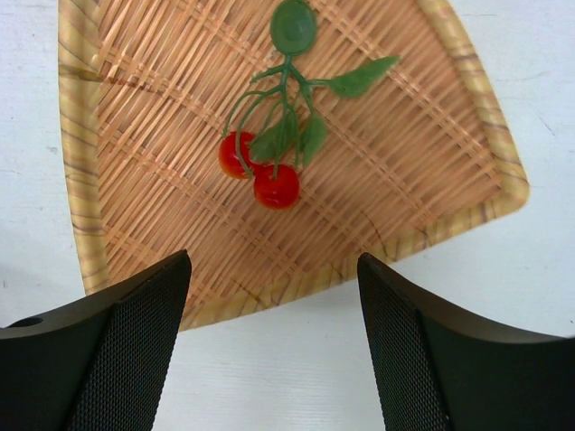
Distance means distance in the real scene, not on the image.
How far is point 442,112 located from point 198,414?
30.7 centimetres

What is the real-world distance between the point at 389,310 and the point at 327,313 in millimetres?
153

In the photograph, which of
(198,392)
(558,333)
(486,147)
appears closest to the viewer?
(486,147)

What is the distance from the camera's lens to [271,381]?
28.6cm

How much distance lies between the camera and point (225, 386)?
29.1 centimetres

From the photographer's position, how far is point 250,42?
0.17m

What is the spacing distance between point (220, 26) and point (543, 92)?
16.7cm

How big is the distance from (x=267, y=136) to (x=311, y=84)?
3.3 cm

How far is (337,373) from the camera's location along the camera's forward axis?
27.8 centimetres

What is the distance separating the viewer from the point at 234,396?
296mm

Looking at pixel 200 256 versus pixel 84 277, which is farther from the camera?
pixel 200 256

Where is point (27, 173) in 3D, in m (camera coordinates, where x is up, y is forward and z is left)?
(0.026, 0.216, 0.160)

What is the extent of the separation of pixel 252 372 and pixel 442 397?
23.9 cm

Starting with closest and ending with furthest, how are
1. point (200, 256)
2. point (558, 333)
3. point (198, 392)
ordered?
point (200, 256) → point (558, 333) → point (198, 392)

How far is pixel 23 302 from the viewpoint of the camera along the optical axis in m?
0.26

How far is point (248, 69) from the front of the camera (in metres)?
0.18

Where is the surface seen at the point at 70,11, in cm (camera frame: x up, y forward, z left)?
(8.5, 14.6, 9.0)

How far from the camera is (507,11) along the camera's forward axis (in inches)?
6.60

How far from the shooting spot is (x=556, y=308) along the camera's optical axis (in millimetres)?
240

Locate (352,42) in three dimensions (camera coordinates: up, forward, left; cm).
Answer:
(8.1, 16.6, -3.0)

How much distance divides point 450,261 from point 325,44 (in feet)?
0.50

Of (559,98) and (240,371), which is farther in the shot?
(240,371)
